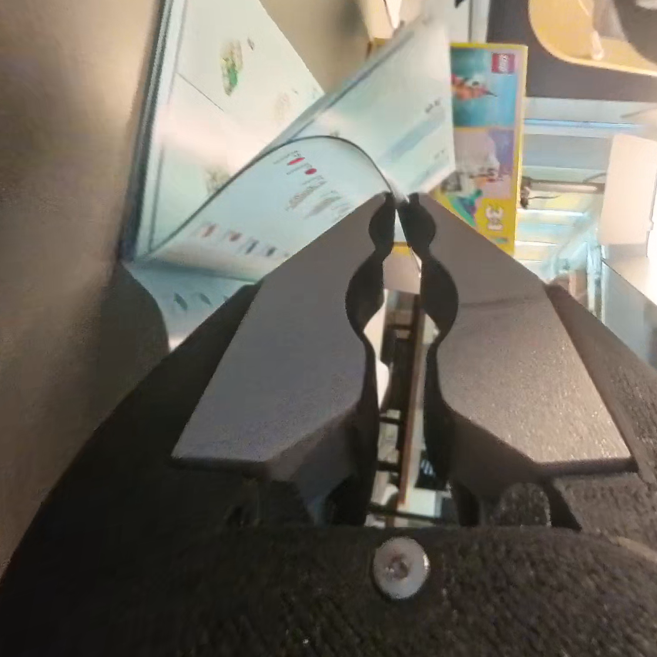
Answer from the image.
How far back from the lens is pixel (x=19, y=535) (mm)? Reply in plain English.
From the lens, pixel (x=19, y=535) is about 143 millimetres away.

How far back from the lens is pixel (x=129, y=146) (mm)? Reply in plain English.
From the lens, pixel (x=129, y=146) is about 147 millimetres away.

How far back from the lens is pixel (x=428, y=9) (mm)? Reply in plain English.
From the lens, pixel (x=428, y=9) is about 1419 millimetres away.

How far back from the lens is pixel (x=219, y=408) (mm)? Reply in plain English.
From the lens, pixel (x=219, y=408) is about 79 millimetres away.

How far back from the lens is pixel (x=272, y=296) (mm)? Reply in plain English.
From the lens, pixel (x=272, y=296) is about 97 millimetres away.

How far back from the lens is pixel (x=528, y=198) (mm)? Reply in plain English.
From the lens, pixel (x=528, y=198) is about 709 millimetres away.

